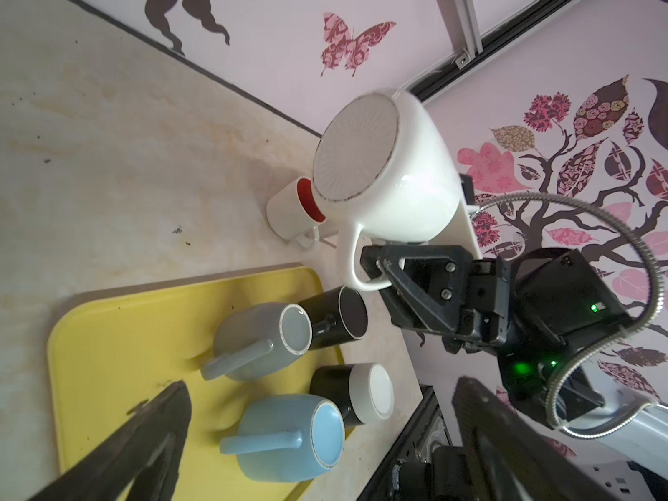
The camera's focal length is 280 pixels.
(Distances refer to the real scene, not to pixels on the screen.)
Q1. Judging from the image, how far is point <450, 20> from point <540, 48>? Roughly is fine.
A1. Taking depth into account, point <450, 20> and point <540, 48> are 24 cm apart.

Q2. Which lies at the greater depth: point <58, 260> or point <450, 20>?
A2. Checking point <58, 260> against point <450, 20>, the farther from the camera turns out to be point <450, 20>.

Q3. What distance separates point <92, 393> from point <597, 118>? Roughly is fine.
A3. The distance from point <92, 393> to point <597, 118> is 96 cm.

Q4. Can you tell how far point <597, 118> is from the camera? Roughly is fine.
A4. From the lens, point <597, 118> is about 63 cm away.

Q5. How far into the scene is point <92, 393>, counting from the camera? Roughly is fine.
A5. Looking through the camera, point <92, 393> is about 23 cm away.

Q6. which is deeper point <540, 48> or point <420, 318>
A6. Comparing how far point <540, 48> and point <420, 318> are from the camera, the farther is point <540, 48>.

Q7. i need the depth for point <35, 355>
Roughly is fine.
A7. Point <35, 355> has a depth from the camera of 22 cm.

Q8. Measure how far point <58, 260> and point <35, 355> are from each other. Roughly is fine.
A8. distance from point <58, 260> to point <35, 355> is roughly 8 cm

